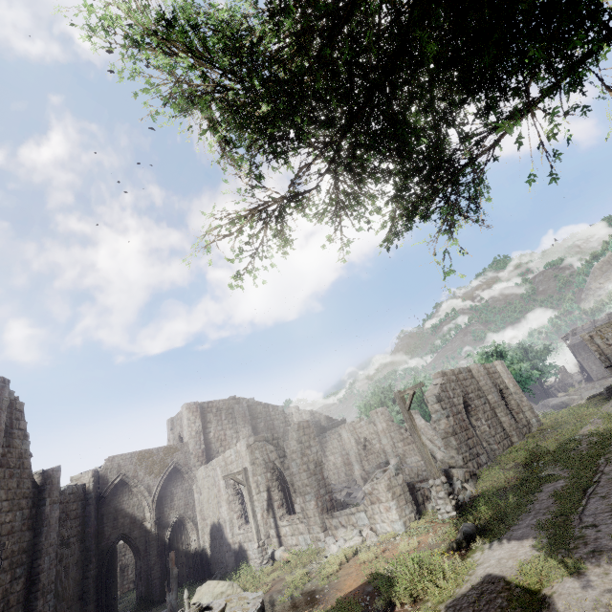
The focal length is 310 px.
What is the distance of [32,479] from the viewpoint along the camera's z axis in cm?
1644

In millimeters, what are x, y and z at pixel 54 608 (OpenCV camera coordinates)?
(-13085, 15717, 15891)

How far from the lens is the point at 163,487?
24.5m

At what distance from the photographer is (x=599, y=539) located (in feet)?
20.5

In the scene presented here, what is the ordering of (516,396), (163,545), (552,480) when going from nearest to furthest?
(552,480) → (163,545) → (516,396)

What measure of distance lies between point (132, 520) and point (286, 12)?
96.5 ft

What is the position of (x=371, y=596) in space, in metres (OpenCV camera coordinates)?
(1.65, 7.30, 7.70)

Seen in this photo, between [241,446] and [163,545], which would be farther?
[163,545]

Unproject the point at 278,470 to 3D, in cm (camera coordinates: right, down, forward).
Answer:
(-165, 999, 1853)

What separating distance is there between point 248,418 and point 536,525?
27556mm

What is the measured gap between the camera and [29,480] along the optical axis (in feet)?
53.2

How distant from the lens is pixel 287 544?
1677 cm

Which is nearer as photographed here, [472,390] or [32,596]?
[32,596]

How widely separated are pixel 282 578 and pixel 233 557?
10.6 m

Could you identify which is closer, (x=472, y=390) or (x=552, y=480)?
(x=552, y=480)

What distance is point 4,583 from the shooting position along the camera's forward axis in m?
13.5

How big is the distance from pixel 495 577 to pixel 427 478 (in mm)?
11033

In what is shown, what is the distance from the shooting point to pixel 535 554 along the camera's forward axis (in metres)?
6.37

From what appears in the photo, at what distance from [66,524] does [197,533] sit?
9.74 m

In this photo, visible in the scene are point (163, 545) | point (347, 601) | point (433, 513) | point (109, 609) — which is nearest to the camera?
point (347, 601)

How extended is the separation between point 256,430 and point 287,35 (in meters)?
33.3

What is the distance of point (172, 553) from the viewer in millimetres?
13281

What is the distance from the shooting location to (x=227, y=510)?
849 inches
